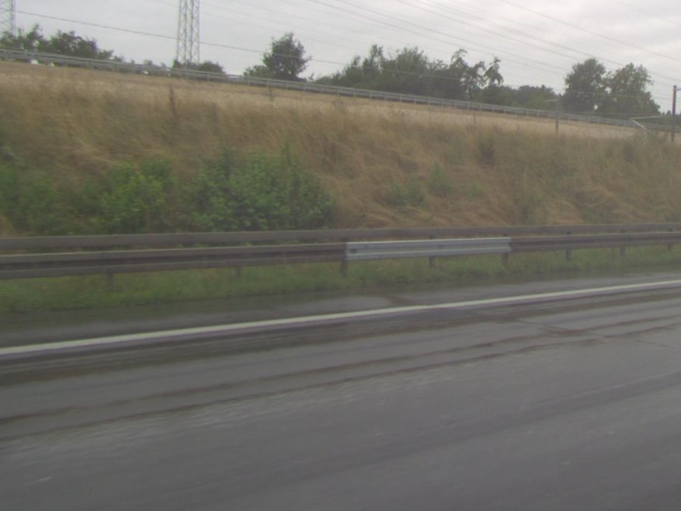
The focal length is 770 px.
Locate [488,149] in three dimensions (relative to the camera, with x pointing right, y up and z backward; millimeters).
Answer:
(4545, 3135, -23275)

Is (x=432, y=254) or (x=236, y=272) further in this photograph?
(x=432, y=254)

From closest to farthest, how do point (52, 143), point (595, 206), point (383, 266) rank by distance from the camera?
point (383, 266) → point (52, 143) → point (595, 206)

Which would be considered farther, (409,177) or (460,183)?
(460,183)

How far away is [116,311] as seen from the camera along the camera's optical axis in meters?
11.7

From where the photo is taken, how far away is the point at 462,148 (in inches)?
884

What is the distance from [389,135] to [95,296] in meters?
12.9

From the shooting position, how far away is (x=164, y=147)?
17.8 meters

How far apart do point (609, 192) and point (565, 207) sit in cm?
246

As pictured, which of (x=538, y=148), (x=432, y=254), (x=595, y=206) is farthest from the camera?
(x=538, y=148)

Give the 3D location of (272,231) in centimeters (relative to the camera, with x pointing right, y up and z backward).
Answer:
(-134, 49, -1626)

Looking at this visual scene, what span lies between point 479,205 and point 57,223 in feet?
34.3

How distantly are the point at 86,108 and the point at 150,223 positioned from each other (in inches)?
209

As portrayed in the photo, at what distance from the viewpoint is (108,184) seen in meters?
15.6

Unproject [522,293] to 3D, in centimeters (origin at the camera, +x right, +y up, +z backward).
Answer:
(282, -59, -1178)

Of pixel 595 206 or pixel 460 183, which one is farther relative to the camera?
pixel 595 206

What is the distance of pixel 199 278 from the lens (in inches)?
495

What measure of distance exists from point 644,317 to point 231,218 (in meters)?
8.87

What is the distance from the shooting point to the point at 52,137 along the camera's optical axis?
17258mm

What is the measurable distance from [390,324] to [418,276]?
1018 millimetres

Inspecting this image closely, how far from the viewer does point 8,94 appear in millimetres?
18445

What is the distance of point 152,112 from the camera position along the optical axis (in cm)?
1954

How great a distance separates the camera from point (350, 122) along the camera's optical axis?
71.6 feet
